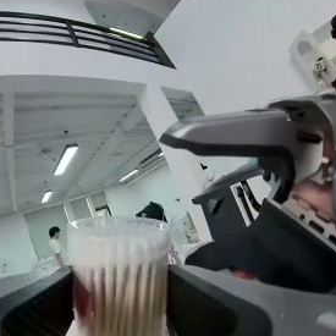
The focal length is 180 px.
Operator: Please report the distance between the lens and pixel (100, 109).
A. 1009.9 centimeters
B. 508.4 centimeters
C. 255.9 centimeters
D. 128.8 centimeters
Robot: C
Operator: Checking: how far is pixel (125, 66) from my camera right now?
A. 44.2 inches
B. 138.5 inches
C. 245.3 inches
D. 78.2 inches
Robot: D
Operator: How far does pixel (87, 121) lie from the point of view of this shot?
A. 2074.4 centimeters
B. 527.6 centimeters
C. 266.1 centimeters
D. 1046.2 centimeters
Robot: C
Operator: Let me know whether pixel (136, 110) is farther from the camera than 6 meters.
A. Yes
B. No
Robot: B
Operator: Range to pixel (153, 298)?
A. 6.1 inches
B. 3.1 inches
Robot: B
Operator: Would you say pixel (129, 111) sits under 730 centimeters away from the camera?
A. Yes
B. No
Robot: A
